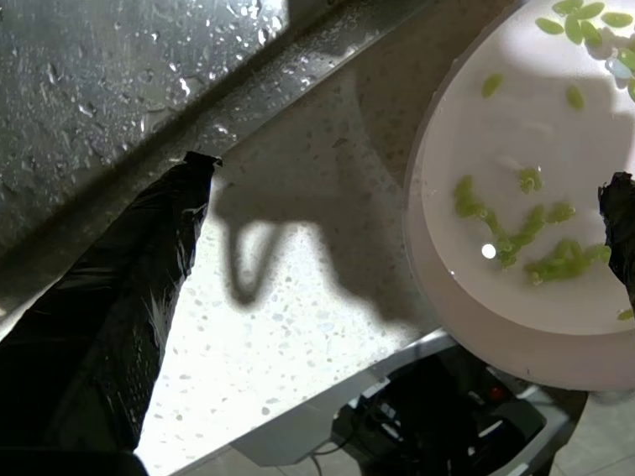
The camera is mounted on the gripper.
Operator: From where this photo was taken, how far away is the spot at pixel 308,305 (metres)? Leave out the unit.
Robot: 0.215
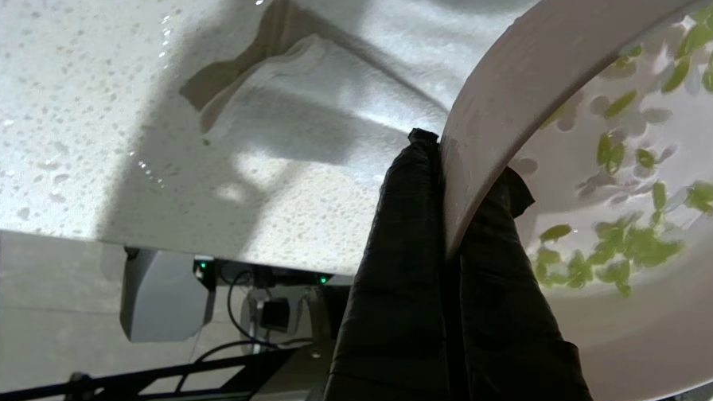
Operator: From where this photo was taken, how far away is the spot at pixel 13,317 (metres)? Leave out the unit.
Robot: 1.382
